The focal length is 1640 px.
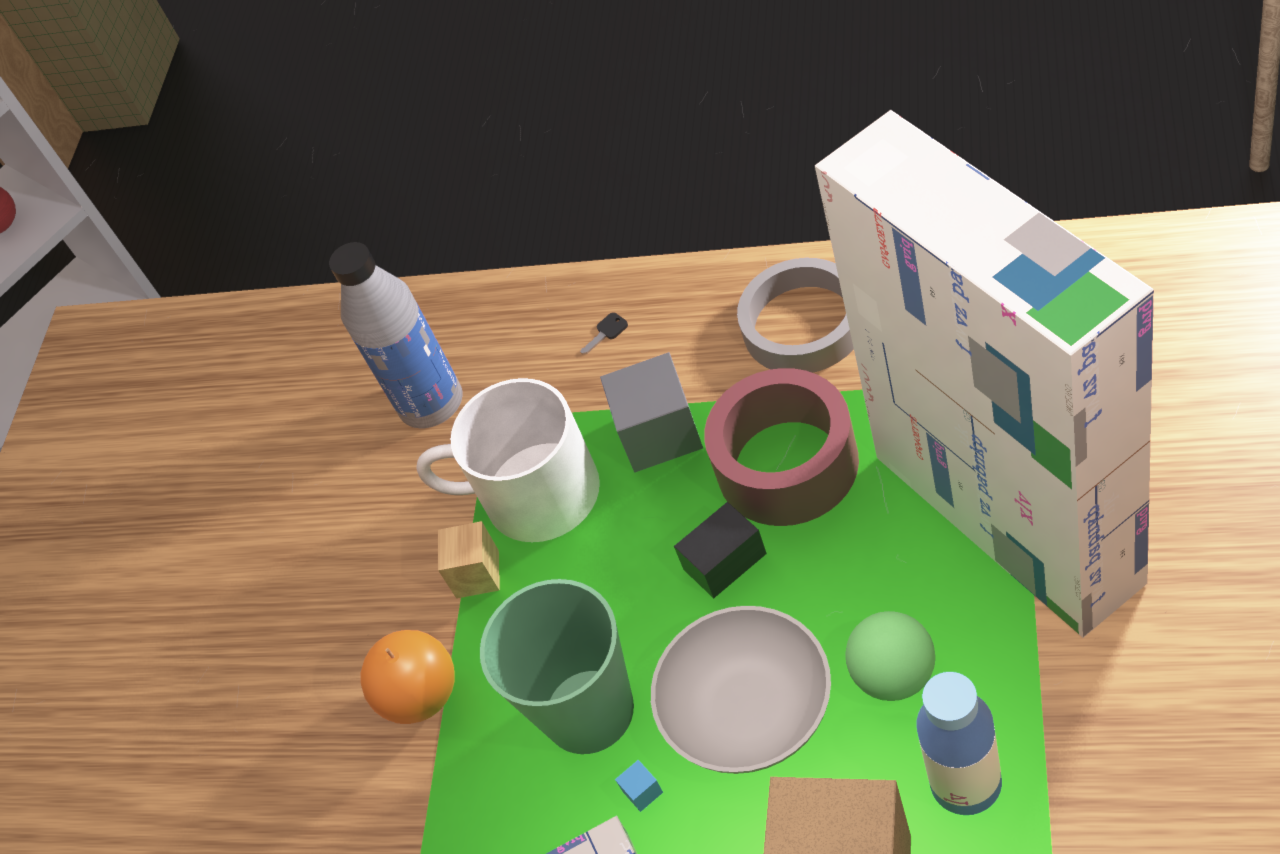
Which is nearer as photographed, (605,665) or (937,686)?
(937,686)

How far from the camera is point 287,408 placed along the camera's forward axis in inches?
52.48

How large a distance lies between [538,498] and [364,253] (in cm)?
21.4

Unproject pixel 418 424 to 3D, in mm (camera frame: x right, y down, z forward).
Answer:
(-173, -2, 1283)

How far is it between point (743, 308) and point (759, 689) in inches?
12.29

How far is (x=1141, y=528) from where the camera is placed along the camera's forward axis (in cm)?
100.4

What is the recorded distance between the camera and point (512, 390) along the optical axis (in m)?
1.19

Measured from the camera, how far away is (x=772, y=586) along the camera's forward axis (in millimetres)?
1129

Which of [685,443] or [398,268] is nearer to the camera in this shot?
[685,443]

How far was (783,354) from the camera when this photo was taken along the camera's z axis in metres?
1.22

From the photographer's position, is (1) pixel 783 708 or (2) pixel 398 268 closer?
(1) pixel 783 708

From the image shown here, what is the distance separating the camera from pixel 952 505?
43.32 inches

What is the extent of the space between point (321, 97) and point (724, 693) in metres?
2.22

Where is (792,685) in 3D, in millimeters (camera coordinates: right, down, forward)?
(100, 170, 1077)

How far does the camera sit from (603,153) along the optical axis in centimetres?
279.3

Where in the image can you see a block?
(639, 785)

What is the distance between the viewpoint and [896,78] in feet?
8.96

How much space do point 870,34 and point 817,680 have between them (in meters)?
1.96
